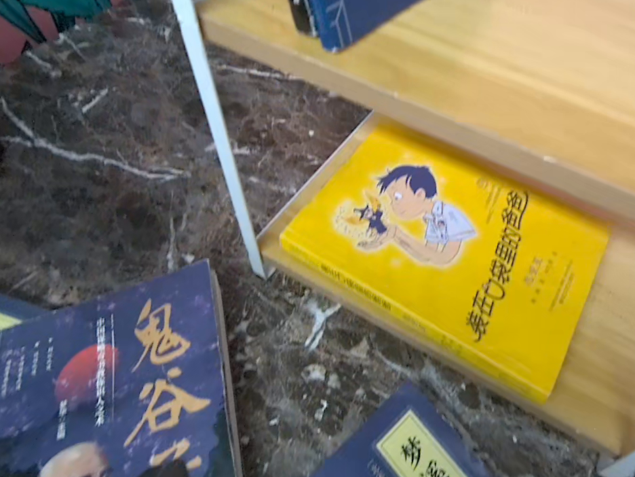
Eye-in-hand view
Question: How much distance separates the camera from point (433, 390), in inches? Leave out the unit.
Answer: 12.5

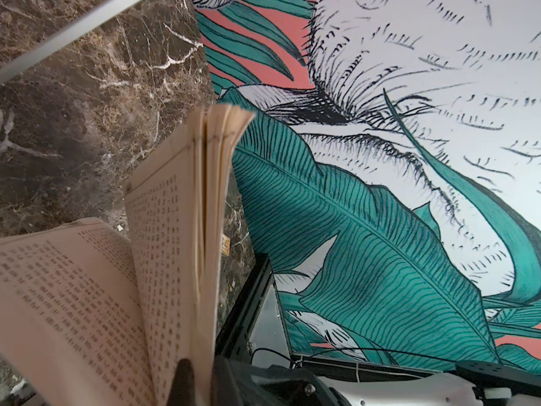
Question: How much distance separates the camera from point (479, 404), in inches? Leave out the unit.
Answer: 16.1

